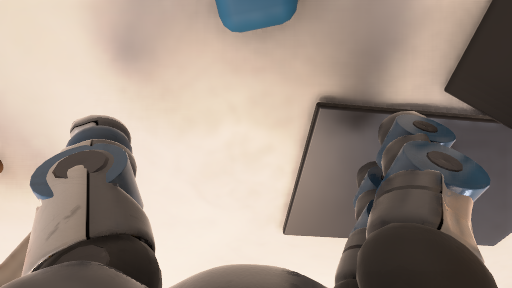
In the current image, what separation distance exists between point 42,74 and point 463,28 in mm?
240

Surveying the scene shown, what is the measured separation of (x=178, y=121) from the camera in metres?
0.15

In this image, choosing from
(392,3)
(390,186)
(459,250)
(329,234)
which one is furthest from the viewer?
(329,234)

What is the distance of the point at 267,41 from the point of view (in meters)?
0.12

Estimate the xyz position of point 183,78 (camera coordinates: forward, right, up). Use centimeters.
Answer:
(13.3, -4.4, 4.0)

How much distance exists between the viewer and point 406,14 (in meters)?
0.11

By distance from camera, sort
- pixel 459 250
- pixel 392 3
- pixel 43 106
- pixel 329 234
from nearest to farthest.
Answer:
1. pixel 459 250
2. pixel 392 3
3. pixel 43 106
4. pixel 329 234

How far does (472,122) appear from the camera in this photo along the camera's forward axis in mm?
141

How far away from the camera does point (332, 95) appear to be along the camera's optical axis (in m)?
0.14

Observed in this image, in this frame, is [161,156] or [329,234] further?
[329,234]

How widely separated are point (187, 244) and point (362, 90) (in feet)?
0.74

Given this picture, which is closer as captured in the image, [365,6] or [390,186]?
[390,186]

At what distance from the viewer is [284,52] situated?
12.4 centimetres

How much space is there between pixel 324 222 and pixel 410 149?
150mm

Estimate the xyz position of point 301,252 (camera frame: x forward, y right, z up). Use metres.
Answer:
(0.250, 0.052, -0.123)

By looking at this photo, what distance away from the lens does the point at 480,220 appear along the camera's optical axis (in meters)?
0.20

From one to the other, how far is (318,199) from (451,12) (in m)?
0.14

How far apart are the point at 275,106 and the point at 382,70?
6.6 cm

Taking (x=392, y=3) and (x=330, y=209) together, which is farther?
(x=330, y=209)

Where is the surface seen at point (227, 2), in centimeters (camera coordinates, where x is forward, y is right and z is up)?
(8.6, -1.1, 5.5)

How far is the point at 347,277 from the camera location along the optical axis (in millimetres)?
73

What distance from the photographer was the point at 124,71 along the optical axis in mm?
131

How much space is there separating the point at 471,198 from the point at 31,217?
1.057ft
